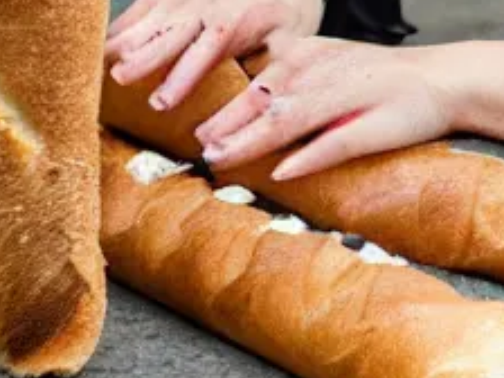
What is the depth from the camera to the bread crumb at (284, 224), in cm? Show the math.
Edge pixels: (268, 221), (308, 228)
Physical size across the line of sight ≈ 3.5 cm
Size in the image = sqrt((308 - 268)^2 + (228 - 221)^2) = 41 px
Focal length ≈ 2340 px
Depth = focal length * physical size / size in the image = 2340 * 3.5 / 41 = 199.8 cm
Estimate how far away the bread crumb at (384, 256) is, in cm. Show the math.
Edge pixels: (357, 246), (407, 267)
Physical size across the line of sight ≈ 4.6 cm
Size in the image = sqrt((407 - 357)^2 + (267 - 246)^2) = 54 px
Depth = focal length * physical size / size in the image = 2340 * 4.6 / 54 = 199.3 cm
